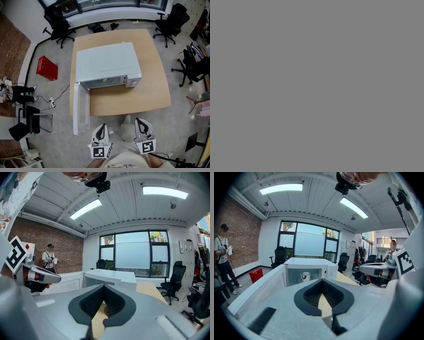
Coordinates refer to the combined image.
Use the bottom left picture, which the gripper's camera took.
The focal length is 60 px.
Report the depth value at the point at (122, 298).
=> 5.8 cm
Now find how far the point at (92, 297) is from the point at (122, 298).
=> 4.3 cm
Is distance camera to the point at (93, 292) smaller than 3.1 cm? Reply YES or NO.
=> NO
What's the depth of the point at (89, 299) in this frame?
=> 6.3 cm
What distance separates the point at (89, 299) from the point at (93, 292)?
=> 1.2 cm
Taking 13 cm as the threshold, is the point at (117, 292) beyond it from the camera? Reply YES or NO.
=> NO
